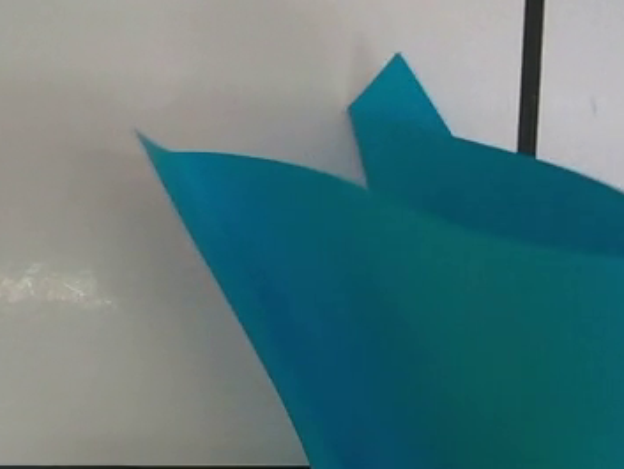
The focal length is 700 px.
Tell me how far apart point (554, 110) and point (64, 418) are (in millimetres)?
104

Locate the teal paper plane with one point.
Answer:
[501,349]

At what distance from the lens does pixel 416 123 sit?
5.00 inches

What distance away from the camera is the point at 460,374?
126mm

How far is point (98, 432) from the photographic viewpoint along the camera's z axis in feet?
0.380

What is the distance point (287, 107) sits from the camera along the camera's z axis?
0.124 meters

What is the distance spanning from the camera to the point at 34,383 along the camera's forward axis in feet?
0.376

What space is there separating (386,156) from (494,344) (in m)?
0.040

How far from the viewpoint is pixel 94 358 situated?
116mm

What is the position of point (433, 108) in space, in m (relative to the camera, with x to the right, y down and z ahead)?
(0.022, -0.022, 0.128)

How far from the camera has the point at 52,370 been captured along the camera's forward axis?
4.53 inches

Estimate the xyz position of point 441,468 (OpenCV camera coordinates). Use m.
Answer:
(0.024, 0.043, 0.124)

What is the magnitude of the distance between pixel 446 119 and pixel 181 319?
0.059 meters

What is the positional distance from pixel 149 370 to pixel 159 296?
0.013 m

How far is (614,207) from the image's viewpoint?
0.440 ft
